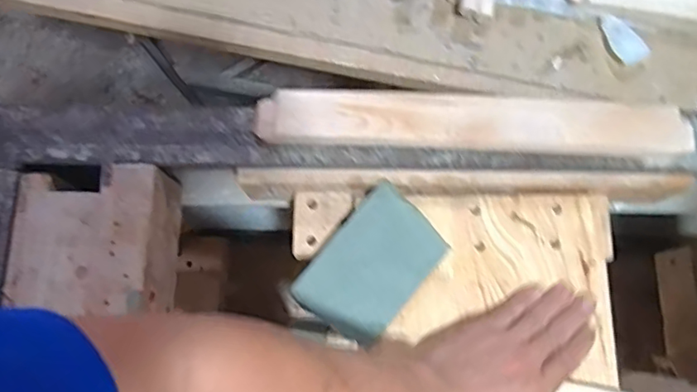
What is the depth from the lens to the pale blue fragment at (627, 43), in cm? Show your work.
Edges: (598, 18), (641, 61)
Real size across the line of sight ~ 6.5 cm
Apparent size = sqrt((641 - 598)**2 + (61 - 18)**2) = 61 px
Focal length ~ 570 px
Depth = focal length * real size / apparent size = 570 * 6.5 / 61 = 60.7 cm
